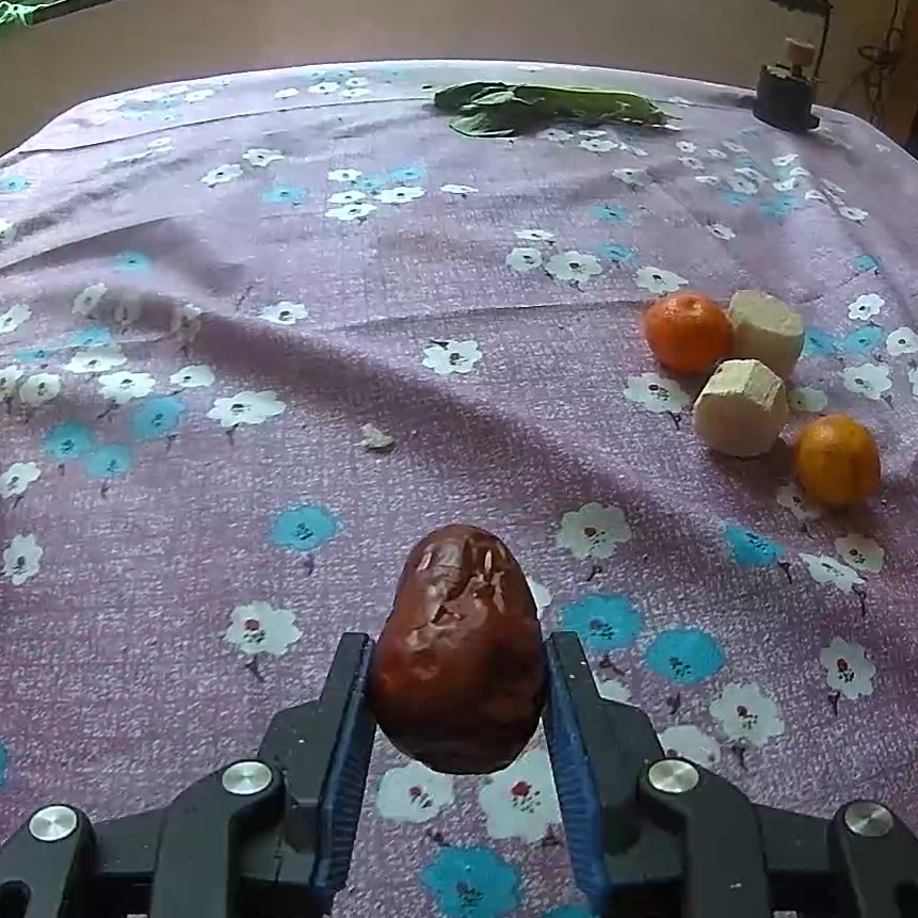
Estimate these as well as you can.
Which way, left or right, should the pale peeled chunk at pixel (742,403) be dragged across the image to reach the large wrinkled red date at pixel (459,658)?
Left
With an aperture of 1.2 centimetres, is the gripper wide enough for the large wrinkled red date?
No
If the large wrinkled red date were pushed to the pale peeled chunk, would it move closer to the viewer or farther from the viewer?
Farther
Ignoring horizontal offset, is the large wrinkled red date down or up from the pale peeled chunk in the frame?
Down
